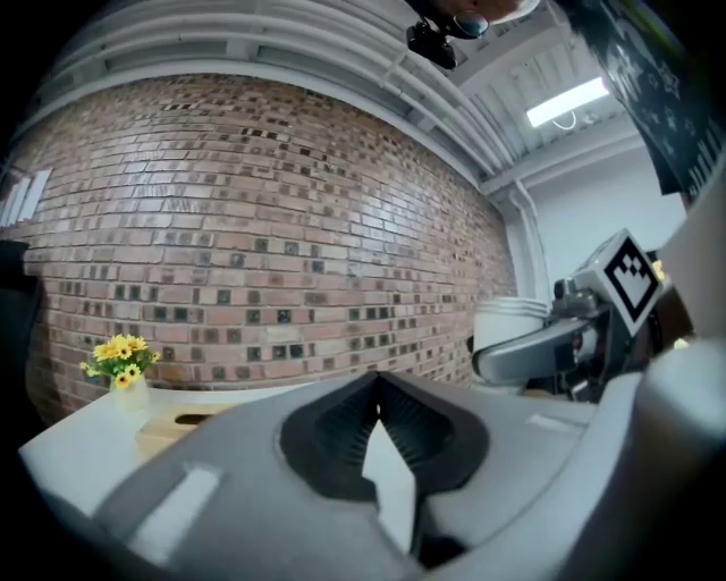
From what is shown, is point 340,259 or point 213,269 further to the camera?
point 340,259

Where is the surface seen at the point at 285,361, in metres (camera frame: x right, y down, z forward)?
(-0.268, 0.236, 0.494)

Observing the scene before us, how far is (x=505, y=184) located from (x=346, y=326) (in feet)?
7.45

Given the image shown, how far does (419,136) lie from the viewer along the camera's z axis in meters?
1.14

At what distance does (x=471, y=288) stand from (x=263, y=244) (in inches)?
50.76

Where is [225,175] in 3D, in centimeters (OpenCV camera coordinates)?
(-51.8, -40.9, 44.1)

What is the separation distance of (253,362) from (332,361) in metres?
0.26

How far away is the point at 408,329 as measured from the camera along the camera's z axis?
30.67 inches

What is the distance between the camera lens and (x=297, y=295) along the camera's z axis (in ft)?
1.79

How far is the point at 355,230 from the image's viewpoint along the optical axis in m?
0.70

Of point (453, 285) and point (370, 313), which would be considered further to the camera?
point (453, 285)

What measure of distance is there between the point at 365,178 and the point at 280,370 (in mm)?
900

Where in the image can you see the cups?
(511, 321)

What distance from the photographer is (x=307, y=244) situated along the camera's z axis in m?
0.58

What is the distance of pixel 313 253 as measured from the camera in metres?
0.59

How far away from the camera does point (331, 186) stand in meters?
0.66

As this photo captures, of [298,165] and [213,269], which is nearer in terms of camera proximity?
[213,269]

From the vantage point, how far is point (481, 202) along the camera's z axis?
1.62m
